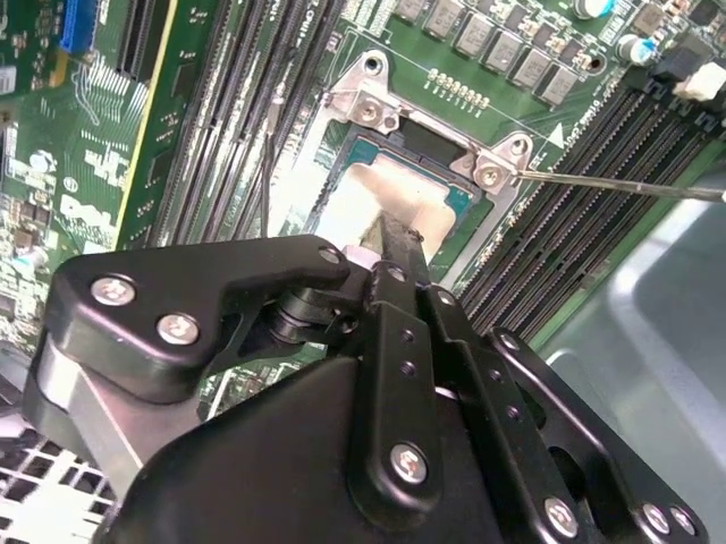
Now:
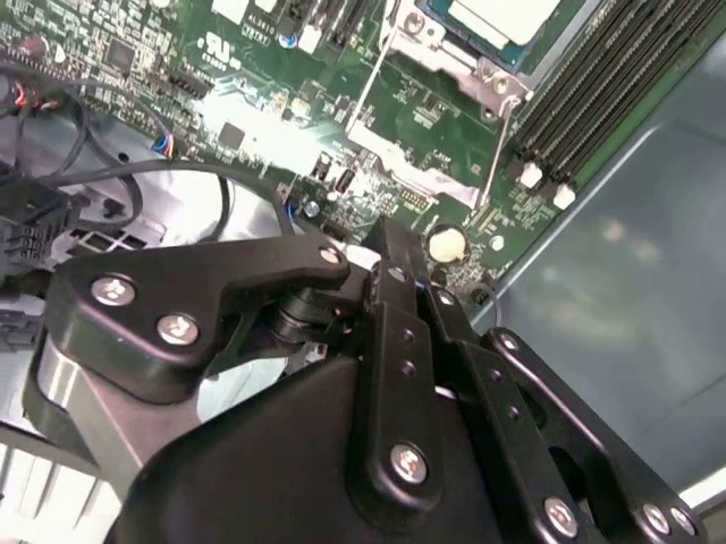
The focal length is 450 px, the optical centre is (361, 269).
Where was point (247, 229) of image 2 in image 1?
hidden
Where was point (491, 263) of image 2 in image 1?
hidden
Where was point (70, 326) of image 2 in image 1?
on the gripper
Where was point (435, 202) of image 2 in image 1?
hidden
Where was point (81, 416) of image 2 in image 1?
on the gripper
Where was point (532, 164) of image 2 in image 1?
hidden
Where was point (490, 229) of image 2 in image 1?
hidden
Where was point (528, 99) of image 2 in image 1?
hidden
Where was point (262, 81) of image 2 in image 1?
hidden
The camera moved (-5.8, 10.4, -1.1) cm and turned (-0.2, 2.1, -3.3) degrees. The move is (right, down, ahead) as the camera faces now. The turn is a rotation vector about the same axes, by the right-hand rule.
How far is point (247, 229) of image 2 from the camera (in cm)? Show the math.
In image 1: hidden, so can't triangulate
Depth: about 26.2 cm
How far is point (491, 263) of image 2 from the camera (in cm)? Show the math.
In image 1: hidden, so can't triangulate
Depth: about 25.2 cm
